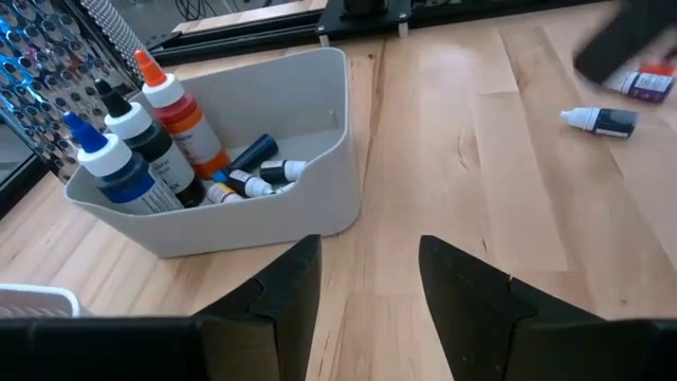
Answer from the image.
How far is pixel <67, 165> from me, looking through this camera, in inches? Roughly 12.8 in from the viewpoint.
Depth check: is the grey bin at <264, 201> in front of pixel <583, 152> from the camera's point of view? yep
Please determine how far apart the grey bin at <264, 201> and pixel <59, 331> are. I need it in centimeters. Roughly 18.6 cm.
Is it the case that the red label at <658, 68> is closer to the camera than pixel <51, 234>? yep
